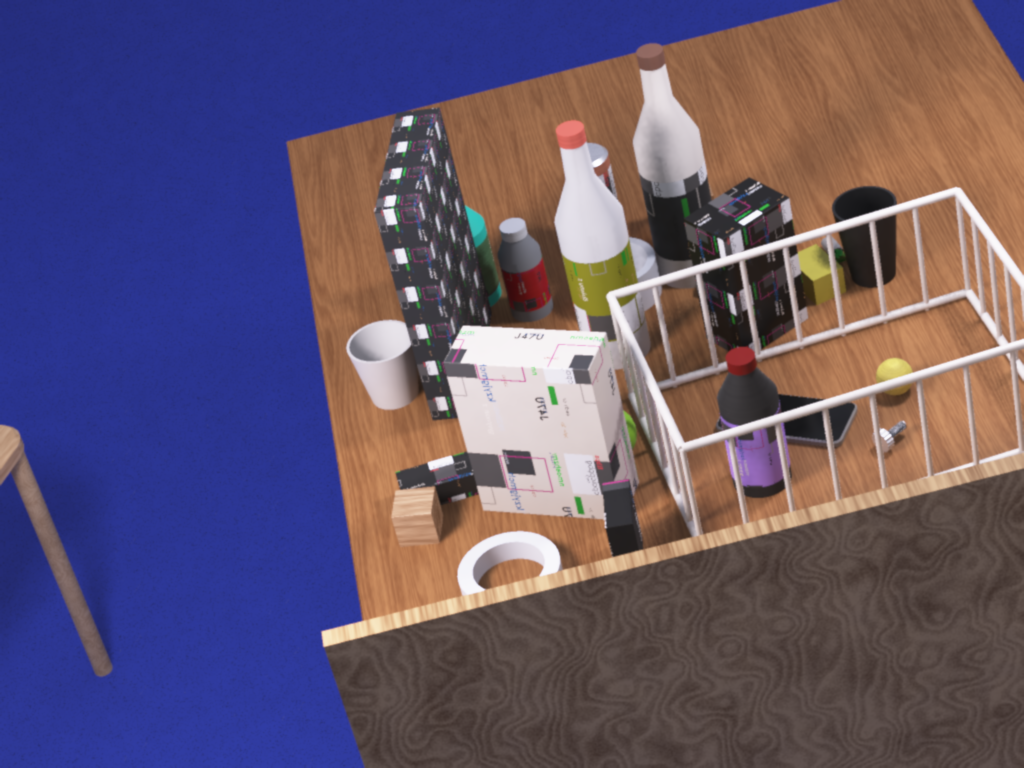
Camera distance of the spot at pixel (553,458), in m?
2.64

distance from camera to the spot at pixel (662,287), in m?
2.97

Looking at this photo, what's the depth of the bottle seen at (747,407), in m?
2.58

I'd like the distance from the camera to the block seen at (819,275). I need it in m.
2.87

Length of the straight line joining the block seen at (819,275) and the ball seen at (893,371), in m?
0.20

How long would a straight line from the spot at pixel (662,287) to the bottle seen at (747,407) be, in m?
0.42

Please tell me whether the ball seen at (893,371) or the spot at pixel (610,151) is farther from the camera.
spot at pixel (610,151)

